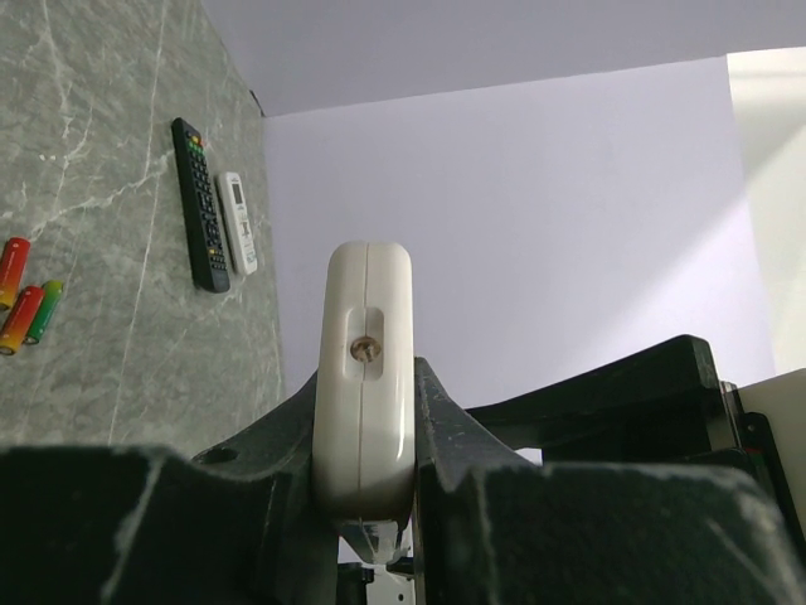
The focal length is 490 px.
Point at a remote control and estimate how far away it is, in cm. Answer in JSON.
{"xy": [208, 265], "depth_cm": 51.2}
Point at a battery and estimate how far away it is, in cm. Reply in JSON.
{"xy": [29, 299], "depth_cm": 28.2}
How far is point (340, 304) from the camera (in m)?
0.094
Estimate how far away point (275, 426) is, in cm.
8.9
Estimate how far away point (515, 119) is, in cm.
92.0
